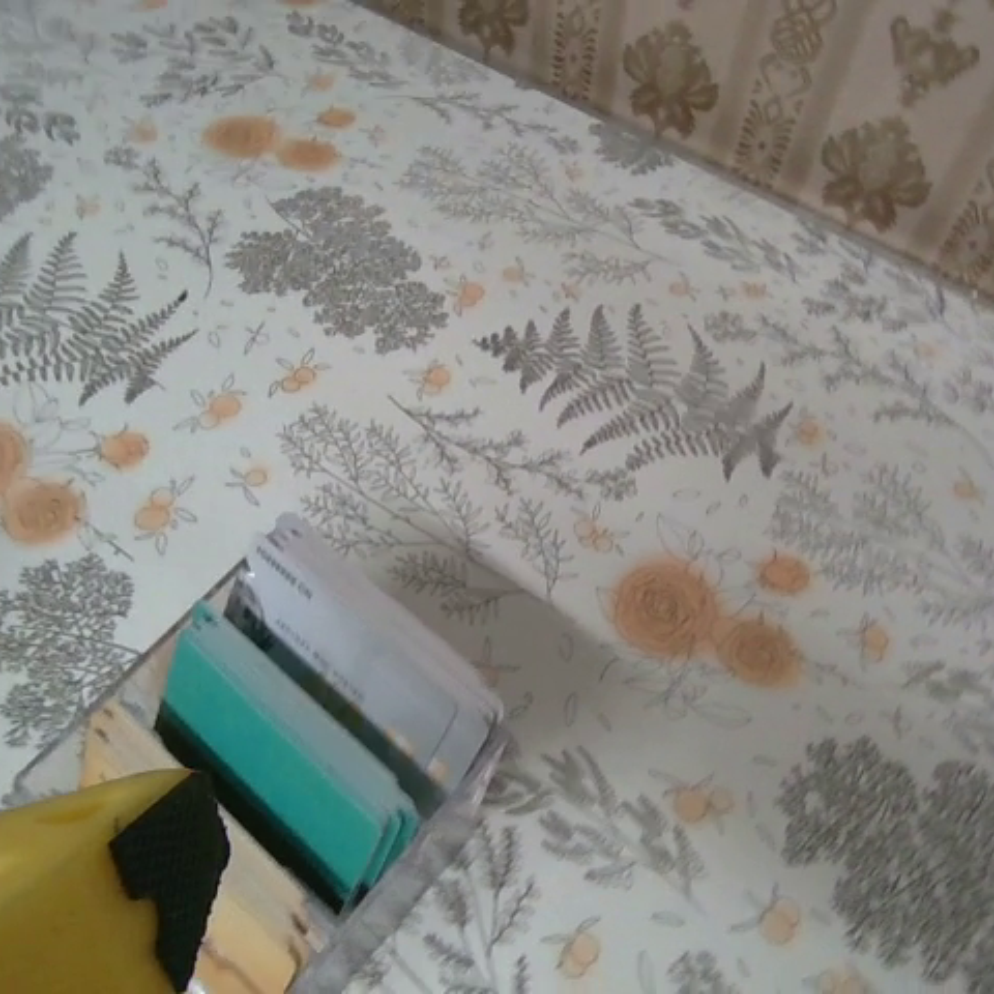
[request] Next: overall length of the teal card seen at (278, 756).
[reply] Around 9 centimeters long.
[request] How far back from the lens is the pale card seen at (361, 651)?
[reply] I'd estimate 24 centimeters.
